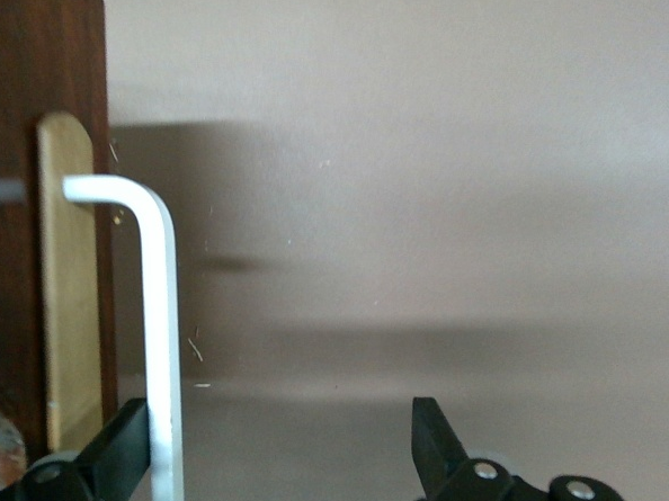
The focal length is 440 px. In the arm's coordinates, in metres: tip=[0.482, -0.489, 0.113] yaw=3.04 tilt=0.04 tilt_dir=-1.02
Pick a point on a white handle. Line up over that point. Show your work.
White handle: at (81, 188)
Where the gripper would land: (301, 327)
Offset right in the picture: about -0.066 m
Offset up in the picture: about 0.083 m
Picture right, in the arm's axes = (cos(yaw), sin(yaw)) = (cos(3.04), sin(3.04)) = (-0.995, 0.101)
Picture up, in the arm's axes = (-sin(yaw), cos(yaw)) = (-0.101, -0.995)
Move = offset right * picture right + offset up * picture up = -0.066 * (-0.995, 0.101) + 0.083 * (-0.101, -0.995) = (0.057, -0.089) m
New position = tip + move = (0.482, -0.489) + (0.057, -0.089) = (0.539, -0.578) m
Distance to move = sqrt(0.057^2 + (-0.089)^2) = 0.106 m
Already lined up (within 0.02 m)? 0.106 >= 0.02, so no
